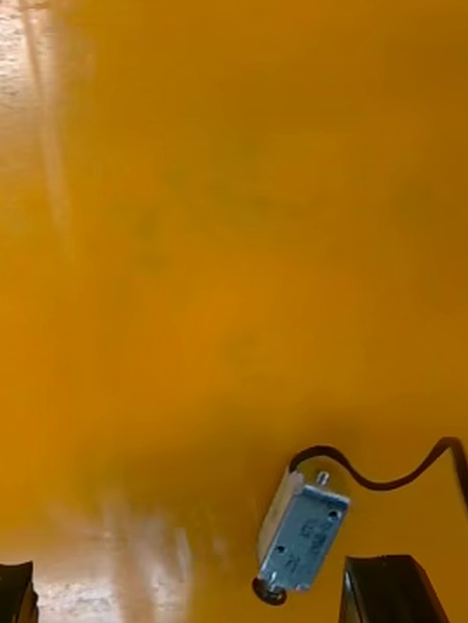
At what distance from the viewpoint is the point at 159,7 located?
0.360 feet

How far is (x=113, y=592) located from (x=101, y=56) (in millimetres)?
104

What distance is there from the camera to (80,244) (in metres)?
0.120

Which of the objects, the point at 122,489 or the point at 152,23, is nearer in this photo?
the point at 152,23

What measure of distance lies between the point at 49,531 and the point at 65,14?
0.097 meters

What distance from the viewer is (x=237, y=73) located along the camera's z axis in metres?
0.114

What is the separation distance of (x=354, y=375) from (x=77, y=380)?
0.169 feet

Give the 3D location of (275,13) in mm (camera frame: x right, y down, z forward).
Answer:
(7, -50, 111)

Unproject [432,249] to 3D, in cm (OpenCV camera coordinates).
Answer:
(3.6, -1.1, 12.4)

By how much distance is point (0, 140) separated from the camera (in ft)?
0.375

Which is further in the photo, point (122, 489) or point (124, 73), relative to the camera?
point (122, 489)

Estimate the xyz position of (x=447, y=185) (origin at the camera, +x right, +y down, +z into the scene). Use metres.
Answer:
(0.038, -0.022, 0.121)

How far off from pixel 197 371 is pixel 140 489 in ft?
0.088

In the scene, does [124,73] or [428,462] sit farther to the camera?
[428,462]

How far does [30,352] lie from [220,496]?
0.046m

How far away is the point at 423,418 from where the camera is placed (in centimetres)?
13.4

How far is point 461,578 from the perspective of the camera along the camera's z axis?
0.145 metres

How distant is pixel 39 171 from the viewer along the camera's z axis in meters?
0.116

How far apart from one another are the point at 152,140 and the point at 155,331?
35 mm

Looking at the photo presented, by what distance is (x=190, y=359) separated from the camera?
0.419 feet

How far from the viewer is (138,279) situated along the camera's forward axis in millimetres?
123
